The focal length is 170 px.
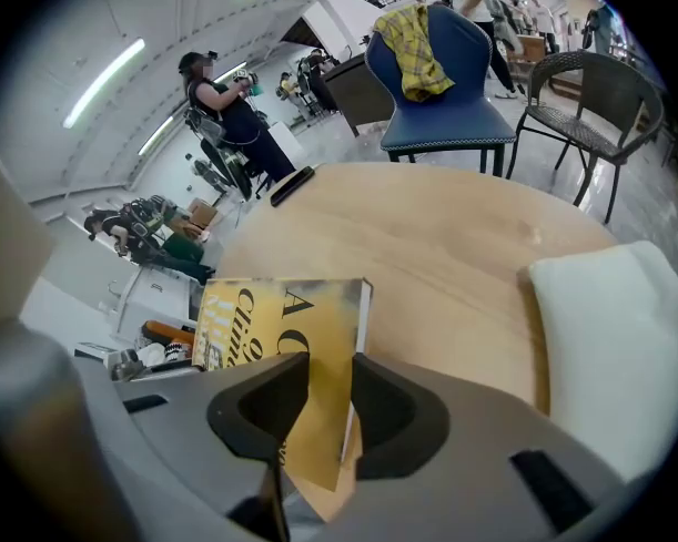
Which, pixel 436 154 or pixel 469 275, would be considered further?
pixel 436 154

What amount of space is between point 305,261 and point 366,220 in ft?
0.387

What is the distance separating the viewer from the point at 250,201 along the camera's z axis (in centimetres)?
221.6

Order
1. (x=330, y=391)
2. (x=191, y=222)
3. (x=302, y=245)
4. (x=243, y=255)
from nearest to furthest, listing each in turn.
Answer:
(x=330, y=391)
(x=302, y=245)
(x=243, y=255)
(x=191, y=222)

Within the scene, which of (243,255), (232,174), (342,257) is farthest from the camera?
(232,174)

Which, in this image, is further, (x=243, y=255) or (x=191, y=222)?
(x=191, y=222)

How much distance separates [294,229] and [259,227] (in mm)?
177

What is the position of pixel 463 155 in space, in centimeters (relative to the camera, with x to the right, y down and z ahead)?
(77.2, -71.2, 78.1)

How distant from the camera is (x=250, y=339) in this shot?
0.431 feet

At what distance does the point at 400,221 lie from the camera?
0.715 ft

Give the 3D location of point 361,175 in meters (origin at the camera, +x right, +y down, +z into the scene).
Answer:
(0.046, -0.195, 0.316)

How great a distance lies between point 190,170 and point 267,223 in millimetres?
4868

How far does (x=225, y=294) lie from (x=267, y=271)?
0.534 ft

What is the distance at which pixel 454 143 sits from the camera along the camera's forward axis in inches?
11.98

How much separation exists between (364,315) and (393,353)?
0.074 meters

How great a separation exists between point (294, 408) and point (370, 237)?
208 mm

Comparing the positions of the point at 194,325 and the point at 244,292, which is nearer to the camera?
the point at 244,292

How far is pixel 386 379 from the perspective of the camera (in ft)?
0.225

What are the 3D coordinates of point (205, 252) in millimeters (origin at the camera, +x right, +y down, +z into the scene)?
(-2231, -320, 2361)

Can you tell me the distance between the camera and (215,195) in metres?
3.674

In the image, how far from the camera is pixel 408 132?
38.8 cm

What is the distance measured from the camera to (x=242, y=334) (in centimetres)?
13.7

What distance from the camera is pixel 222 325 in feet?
0.496
